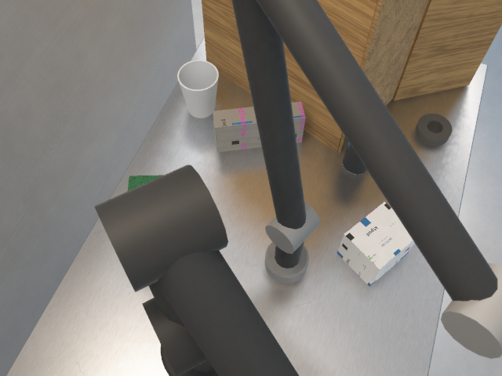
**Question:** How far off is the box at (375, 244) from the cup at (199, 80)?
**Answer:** about 49.5 cm

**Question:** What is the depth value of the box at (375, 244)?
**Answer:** about 88.2 cm

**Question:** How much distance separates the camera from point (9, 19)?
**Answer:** about 75.7 cm

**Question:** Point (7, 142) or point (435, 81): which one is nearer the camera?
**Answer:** point (7, 142)

